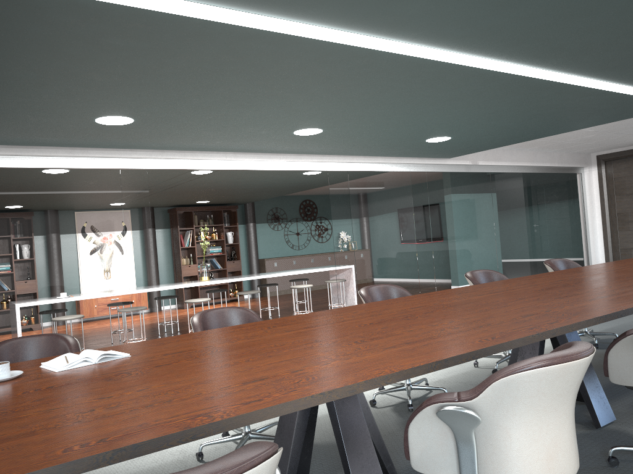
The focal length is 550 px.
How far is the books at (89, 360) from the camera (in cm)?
213.5
